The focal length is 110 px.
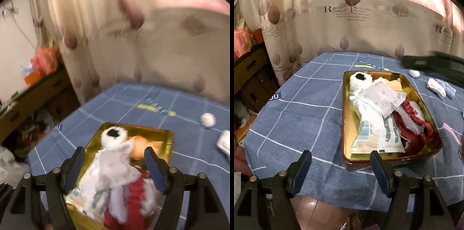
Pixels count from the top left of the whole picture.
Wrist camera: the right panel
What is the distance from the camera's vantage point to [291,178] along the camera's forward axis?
61 millimetres

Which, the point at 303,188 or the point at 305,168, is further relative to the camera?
the point at 303,188

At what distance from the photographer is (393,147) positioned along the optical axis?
16.5 cm

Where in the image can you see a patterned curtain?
(360, 26)

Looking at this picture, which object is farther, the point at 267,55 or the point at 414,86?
the point at 267,55

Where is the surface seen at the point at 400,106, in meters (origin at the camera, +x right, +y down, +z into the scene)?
(0.098, -0.017, 0.190)

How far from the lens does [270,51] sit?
41.0cm

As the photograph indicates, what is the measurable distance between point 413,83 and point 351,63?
260 mm

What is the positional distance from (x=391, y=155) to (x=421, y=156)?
2.06 inches

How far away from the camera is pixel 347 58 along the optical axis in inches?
18.47

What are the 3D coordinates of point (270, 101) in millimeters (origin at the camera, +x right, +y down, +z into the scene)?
(-241, -46, 268)

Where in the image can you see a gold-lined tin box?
[345,113]

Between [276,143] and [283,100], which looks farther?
[283,100]

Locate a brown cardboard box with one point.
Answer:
(236, 70)

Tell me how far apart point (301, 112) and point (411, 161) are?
0.253 metres

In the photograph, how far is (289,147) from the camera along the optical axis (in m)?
0.184

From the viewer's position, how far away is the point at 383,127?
0.573 ft

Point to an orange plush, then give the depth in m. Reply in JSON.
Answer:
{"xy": [395, 83], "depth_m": 0.250}

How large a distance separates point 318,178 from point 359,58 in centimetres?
49.2

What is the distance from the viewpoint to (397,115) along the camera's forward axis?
0.185m

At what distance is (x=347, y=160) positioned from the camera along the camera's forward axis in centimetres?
12.8

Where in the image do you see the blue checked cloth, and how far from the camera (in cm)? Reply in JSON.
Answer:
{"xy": [300, 113], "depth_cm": 24.7}
